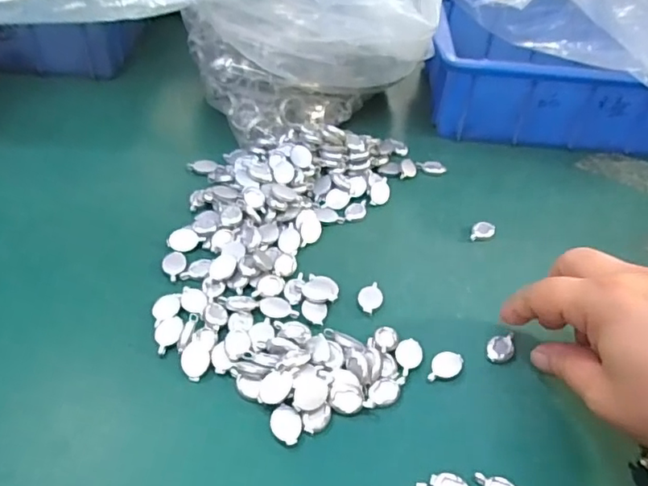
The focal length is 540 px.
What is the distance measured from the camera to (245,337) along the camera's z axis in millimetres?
290

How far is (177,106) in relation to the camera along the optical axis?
0.471 meters

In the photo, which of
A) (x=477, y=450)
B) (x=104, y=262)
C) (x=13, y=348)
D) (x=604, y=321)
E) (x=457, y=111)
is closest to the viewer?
(x=604, y=321)

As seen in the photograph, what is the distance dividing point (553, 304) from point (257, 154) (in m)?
0.226

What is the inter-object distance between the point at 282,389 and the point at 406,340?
2.97 inches

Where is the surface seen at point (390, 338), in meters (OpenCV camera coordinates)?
(0.036, 0.052, 0.296)

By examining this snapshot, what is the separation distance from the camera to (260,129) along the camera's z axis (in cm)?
41.6

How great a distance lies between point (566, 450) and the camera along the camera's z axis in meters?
0.260

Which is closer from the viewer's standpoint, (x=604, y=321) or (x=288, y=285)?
(x=604, y=321)

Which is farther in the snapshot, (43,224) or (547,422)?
(43,224)

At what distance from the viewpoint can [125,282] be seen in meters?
0.320

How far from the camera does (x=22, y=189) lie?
14.69 inches

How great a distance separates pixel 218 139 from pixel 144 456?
0.880 feet

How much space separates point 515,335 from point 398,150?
0.186 meters

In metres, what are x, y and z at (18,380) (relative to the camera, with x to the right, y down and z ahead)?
(-0.154, 0.069, 0.272)

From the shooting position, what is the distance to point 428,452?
0.254 meters

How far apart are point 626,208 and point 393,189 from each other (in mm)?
173

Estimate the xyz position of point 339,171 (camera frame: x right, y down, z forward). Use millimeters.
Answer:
(11, -52, 393)

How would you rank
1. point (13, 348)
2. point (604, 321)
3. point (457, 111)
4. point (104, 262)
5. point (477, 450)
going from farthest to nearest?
point (457, 111)
point (104, 262)
point (13, 348)
point (477, 450)
point (604, 321)

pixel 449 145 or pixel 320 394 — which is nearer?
pixel 320 394

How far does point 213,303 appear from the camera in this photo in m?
0.307

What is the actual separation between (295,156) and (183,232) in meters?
0.097

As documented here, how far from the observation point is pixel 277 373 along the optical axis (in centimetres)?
26.7
